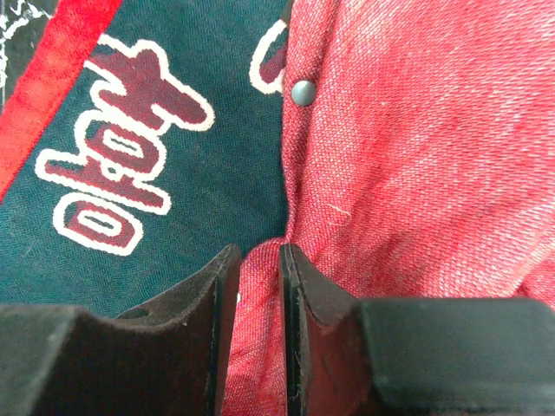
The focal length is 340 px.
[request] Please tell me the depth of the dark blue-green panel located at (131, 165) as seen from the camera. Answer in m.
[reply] 0.168 metres
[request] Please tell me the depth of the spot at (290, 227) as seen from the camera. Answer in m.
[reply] 0.175 metres
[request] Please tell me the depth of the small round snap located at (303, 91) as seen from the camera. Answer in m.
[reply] 0.160 metres
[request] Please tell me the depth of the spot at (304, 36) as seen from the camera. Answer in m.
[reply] 0.152 metres
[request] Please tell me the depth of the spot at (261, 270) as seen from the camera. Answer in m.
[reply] 0.186 metres
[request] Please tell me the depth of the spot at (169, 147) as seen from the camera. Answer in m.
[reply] 0.168 metres
